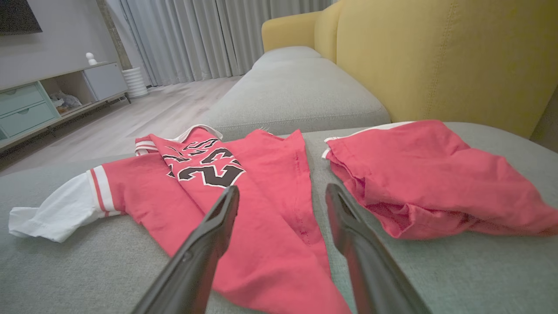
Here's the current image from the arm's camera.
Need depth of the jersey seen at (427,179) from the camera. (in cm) 17.9 cm.
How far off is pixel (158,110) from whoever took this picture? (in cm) 216.6 cm.
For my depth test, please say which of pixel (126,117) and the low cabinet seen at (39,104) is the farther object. Pixel (126,117).
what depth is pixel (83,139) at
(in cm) 169.5 cm.
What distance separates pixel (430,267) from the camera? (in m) 0.152 m.
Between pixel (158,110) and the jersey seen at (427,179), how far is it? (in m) 2.494 m.
